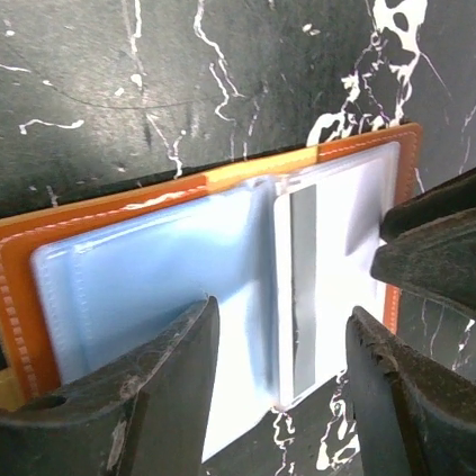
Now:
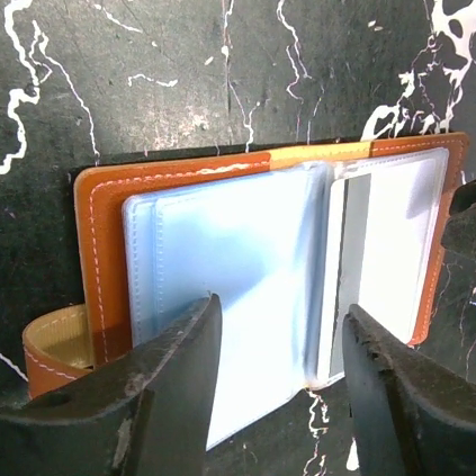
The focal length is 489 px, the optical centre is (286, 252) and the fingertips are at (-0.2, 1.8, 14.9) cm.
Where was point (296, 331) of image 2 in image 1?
[253, 353]
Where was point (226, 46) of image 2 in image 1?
[138, 74]
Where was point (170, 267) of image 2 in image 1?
[98, 315]
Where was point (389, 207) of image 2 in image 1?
[338, 215]
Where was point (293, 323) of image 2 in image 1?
[249, 346]
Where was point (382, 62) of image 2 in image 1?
[321, 68]
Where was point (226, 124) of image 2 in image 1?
[148, 160]
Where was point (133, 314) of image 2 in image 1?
[61, 371]
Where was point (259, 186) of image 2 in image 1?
[196, 212]
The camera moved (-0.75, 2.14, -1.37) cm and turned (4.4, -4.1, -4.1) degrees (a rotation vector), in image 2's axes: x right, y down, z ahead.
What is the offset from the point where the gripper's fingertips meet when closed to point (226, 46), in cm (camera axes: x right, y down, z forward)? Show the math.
Same point in image 1: (138, 74)
Lens distortion: small
Without the rotation = (138, 74) rotated by (-4.4, 4.1, 4.1) degrees = (190, 110)
Parallax in y = 110 - 46 = 64 px
Pixels from centre = 110 - 252 = -142 px
Depth = (focal length * move down - pixels from centre * move ahead) / parallax = (489 * 2.14 - (-142) * (-1.37)) / 64 = (1046.46 - 194.54) / 64 = 851.92 / 64 = 13.3 cm
Right of the camera = (x - centre x) * depth / focal length = (226 - 286) * 13.3 / 489 = -1.6 cm
Down from the camera = (y - centre y) * depth / focal length = (46 - 252) * 13.3 / 489 = -5.6 cm
From the fingertips = (right, down, depth) - fingertips = (-1.6, -5.6, 13.3) - (-0.2, 1.8, 14.9) = (-1.4, -7.4, -1.6) cm
Between the fingers? no
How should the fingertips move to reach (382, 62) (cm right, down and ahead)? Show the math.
Same point in image 1: (321, 68)
Lens distortion: small
Without the rotation = (321, 68) rotated by (-4.4, 4.1, 4.1) degrees = (367, 112)
Parallax in y = 112 - 62 = 50 px
Pixels from centre = 112 - 252 = -140 px
Depth = (focal length * move down - pixels from centre * move ahead) / parallax = (489 * 2.14 - (-140) * (-1.37)) / 50 = (1046.46 - 191.8) / 50 = 854.66 / 50 = 17.1 cm
Right of the camera = (x - centre x) * depth / focal length = (382 - 286) * 17.1 / 489 = 3.4 cm
Down from the camera = (y - centre y) * depth / focal length = (62 - 252) * 17.1 / 489 = -6.6 cm
From the fingertips = (right, down, depth) - fingertips = (3.4, -6.6, 17.1) - (-0.2, 1.8, 14.9) = (3.6, -8.4, 2.2) cm
Between the fingers? no
